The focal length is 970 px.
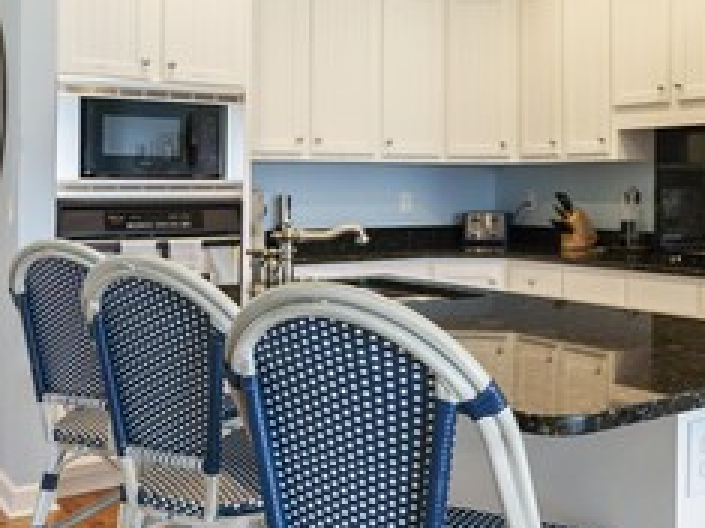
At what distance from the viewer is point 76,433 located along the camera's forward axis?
2.49m

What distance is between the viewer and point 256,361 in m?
1.35

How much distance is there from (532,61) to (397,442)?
166 inches

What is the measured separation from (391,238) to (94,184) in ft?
6.51

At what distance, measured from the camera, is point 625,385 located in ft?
4.95

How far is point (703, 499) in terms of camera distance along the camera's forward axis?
5.01 ft

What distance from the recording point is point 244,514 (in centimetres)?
193

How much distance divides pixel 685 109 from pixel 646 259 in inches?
28.3

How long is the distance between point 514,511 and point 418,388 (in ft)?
0.67

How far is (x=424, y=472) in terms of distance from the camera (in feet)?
4.02

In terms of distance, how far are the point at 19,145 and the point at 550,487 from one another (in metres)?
2.81

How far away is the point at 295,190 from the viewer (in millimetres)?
5407

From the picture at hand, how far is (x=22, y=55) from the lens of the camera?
390 cm

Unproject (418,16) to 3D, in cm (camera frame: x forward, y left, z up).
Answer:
(526, -37, 134)

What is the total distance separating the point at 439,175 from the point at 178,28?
2.01 m

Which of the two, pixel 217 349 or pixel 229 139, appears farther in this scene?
pixel 229 139

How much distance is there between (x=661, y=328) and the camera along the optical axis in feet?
6.99

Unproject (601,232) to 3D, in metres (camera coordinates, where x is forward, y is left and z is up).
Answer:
(5.15, -1.36, 0.17)

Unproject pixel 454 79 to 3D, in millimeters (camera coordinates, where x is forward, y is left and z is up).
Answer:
(5340, -575, 1020)
